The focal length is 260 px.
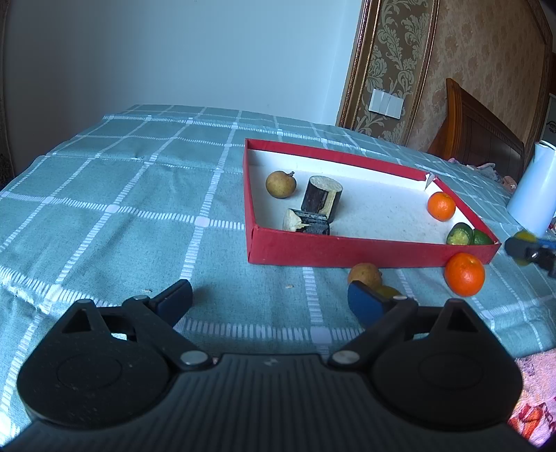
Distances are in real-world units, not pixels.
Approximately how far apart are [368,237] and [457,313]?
0.17m

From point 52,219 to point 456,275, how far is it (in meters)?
0.38

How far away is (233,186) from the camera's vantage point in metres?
0.28

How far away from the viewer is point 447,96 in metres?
0.96

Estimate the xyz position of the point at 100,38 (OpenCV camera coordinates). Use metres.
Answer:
(-0.524, -0.563, 0.522)

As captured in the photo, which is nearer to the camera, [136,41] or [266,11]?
[136,41]

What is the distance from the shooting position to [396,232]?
10.44 inches

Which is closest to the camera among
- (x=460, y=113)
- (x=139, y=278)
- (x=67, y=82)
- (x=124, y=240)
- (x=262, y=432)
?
(x=262, y=432)

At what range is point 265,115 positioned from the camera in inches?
24.68

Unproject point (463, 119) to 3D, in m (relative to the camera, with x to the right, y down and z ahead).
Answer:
(0.983, -0.513, 0.972)

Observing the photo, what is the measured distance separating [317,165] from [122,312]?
0.31 m

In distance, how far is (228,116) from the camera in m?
0.56

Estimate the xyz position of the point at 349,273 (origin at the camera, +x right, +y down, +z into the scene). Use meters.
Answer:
(0.064, 0.044, 0.202)

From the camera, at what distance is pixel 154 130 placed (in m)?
0.41

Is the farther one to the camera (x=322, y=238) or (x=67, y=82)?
(x=67, y=82)

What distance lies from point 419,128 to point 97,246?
1.32 meters

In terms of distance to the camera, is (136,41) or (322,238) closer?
(322,238)

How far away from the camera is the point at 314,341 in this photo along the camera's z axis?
0.14 meters

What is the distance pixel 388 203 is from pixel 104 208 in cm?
33.5

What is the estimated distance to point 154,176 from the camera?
10.87 inches

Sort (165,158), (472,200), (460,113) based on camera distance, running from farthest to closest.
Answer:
(460,113) > (472,200) > (165,158)

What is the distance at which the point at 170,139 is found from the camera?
37.9cm

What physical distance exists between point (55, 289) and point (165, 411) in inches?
6.04
